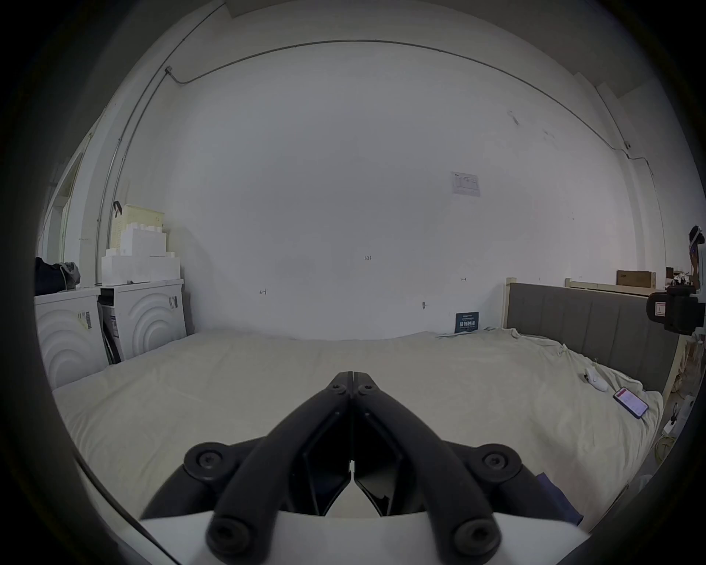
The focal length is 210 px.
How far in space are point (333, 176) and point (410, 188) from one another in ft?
1.57

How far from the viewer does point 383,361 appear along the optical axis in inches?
32.66

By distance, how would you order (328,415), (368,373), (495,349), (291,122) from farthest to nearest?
(291,122) → (495,349) → (368,373) → (328,415)

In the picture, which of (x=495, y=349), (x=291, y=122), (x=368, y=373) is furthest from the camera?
(x=291, y=122)

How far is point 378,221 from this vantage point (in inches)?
46.79

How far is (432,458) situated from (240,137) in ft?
5.94

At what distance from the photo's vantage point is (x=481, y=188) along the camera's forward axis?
1.17 metres

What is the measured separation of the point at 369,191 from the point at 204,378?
1252 millimetres

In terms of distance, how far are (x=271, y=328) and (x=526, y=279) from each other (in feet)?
5.95

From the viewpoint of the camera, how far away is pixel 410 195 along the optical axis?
1.18 m

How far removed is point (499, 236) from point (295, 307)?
143.0 cm

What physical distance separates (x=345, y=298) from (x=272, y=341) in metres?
0.48

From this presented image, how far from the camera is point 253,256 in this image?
3.954 feet

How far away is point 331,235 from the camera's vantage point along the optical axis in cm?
119.5

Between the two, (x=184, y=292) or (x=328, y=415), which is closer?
(x=328, y=415)

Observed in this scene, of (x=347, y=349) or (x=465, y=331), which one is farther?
(x=465, y=331)

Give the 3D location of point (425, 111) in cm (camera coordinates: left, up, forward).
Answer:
(-52.6, 125.9, 113.1)

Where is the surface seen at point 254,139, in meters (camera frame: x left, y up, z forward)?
(0.715, 1.034, 1.154)

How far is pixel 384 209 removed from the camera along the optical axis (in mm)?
1183

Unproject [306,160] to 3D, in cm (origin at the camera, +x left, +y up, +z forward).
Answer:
(30.5, 78.7, 116.5)

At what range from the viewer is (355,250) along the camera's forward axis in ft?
3.93

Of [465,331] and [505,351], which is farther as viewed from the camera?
[465,331]

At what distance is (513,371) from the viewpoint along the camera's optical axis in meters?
0.59
